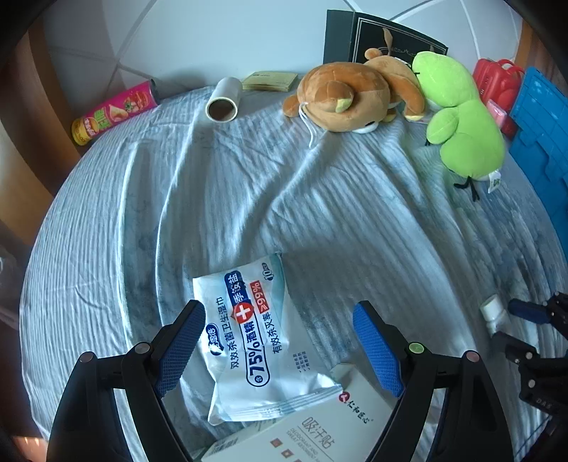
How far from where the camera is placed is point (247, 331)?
11.9cm

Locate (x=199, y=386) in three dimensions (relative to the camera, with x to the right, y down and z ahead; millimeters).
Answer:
(-55, 98, 120)

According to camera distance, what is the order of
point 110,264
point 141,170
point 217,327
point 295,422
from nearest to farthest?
point 295,422 → point 217,327 → point 110,264 → point 141,170

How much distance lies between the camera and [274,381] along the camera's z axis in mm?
94

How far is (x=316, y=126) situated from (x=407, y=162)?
0.417ft

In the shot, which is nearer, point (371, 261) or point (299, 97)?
point (371, 261)

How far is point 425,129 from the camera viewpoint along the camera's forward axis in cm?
29.5

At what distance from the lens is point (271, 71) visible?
392 mm

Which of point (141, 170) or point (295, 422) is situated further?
point (141, 170)

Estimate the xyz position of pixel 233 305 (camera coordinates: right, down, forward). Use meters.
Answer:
(-0.029, 0.039, 0.132)

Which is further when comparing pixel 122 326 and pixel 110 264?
pixel 110 264

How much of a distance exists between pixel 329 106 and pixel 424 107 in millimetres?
150

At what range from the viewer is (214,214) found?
0.197 metres

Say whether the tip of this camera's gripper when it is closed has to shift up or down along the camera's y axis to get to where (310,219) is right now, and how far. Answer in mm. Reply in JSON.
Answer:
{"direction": "up", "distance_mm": 55}

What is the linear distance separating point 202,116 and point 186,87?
21.2cm

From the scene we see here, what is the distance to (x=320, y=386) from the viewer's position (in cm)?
9.5

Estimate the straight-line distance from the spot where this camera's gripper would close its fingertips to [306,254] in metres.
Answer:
0.057

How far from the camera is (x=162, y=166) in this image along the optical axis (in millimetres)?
235

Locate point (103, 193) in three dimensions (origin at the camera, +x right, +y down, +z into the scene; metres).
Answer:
(-0.239, -0.067, 0.220)

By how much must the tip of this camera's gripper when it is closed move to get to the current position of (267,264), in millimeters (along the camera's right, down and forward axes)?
(-9, -19, 20)

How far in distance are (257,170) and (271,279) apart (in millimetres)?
132

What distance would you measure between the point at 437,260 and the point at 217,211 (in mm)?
209

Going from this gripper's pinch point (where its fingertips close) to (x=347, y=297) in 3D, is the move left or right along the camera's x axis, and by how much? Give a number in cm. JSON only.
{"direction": "right", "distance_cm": 5.1}

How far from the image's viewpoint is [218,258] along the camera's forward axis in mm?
175

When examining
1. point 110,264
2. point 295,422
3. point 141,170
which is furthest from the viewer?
point 141,170

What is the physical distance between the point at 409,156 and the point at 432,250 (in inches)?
5.90

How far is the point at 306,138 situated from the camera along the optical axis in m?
0.253
